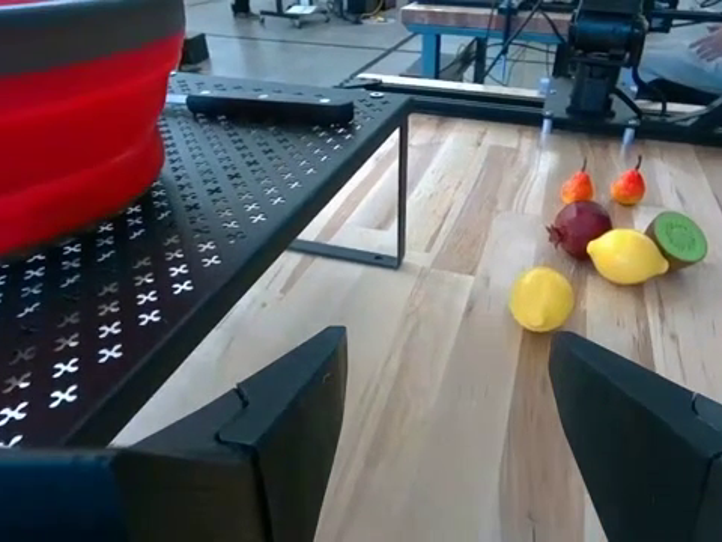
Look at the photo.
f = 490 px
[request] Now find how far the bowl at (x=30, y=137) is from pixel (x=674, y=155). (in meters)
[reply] around 0.656 meters
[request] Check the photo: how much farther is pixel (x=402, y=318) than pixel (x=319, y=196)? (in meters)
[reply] around 0.123 meters
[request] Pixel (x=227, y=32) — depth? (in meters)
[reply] around 4.859 meters
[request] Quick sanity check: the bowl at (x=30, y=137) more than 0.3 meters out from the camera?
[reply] nope
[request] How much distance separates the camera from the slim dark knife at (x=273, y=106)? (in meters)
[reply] around 0.296 meters
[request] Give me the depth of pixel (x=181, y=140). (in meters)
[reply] around 0.279 meters
